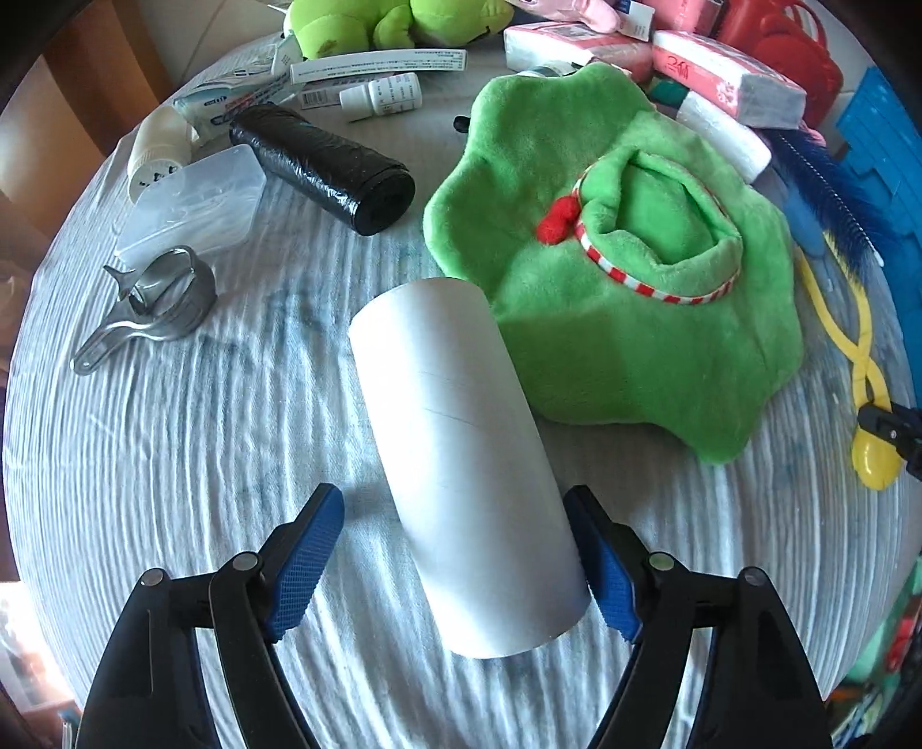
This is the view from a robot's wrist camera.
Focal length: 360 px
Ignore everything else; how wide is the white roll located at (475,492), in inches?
Best guess: 1.7 in.
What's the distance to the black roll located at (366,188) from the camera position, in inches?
Roughly 5.0 in from the viewpoint.
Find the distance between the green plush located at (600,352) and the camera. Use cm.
The depth is 12.0 cm.
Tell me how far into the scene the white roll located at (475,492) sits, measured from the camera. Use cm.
Estimated at 8.1 cm.
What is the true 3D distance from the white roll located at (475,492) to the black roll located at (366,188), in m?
Around 0.125 m, point to point.
